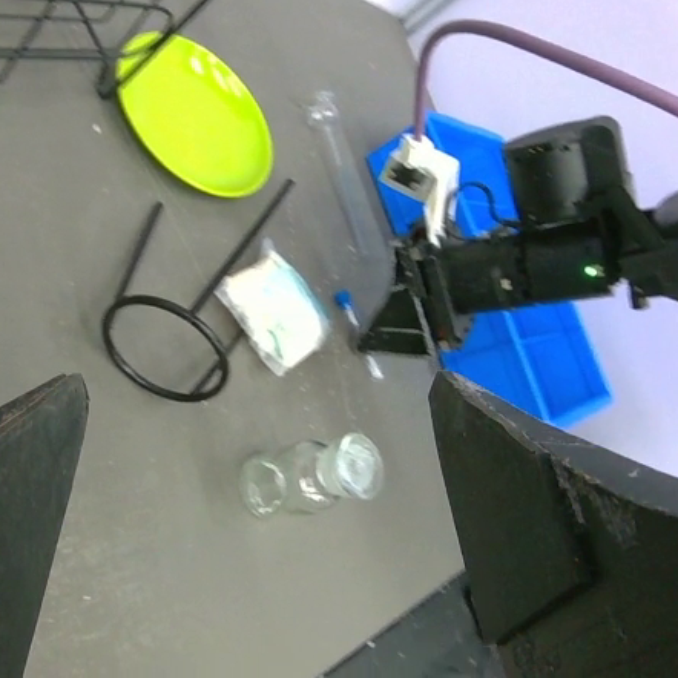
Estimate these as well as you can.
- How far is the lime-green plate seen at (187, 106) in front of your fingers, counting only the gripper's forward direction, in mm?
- approximately 370 millimeters
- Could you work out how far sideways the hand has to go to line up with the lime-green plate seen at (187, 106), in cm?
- 5.8 centimeters to the left
